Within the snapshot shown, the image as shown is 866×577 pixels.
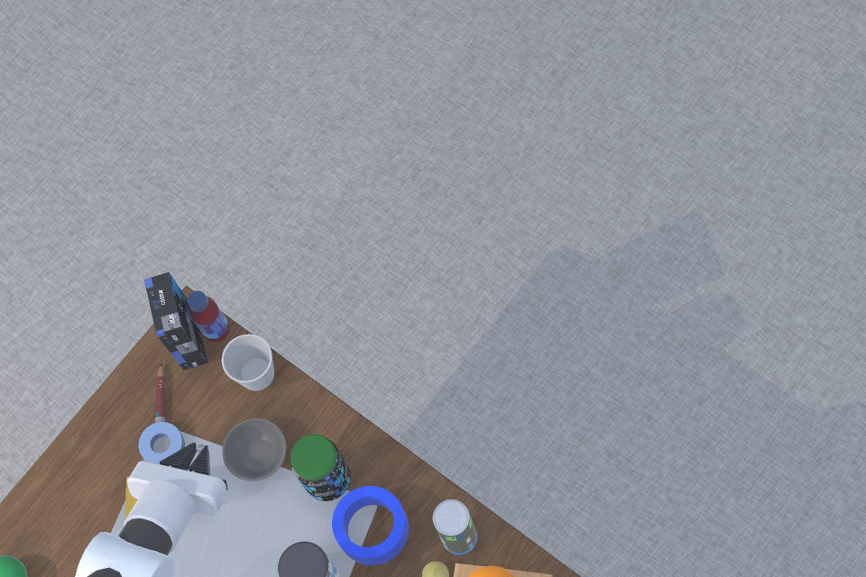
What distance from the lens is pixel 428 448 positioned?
3357mm

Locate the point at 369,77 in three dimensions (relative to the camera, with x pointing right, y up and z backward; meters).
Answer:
(-0.132, 0.439, -3.660)

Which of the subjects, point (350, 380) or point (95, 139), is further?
point (95, 139)

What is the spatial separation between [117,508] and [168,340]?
0.280 metres

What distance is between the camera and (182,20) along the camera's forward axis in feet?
12.334

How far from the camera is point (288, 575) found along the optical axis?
2.528 meters

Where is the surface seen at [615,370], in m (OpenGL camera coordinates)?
(0.350, -0.158, -3.371)

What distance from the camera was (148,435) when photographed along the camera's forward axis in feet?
8.942

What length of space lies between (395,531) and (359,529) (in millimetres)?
79

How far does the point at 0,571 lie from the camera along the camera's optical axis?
2625 mm

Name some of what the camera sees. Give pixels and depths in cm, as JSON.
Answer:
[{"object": "jar", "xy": [320, 467], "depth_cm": 256.2}, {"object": "bottle", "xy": [207, 316], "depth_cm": 270.0}]

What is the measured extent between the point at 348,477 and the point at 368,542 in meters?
0.102

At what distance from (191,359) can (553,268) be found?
0.954m

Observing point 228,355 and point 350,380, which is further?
point 350,380

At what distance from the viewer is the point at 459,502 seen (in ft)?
8.257

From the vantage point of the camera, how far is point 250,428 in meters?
2.711

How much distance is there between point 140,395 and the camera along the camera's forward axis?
9.096ft

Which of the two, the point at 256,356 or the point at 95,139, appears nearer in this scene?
the point at 256,356
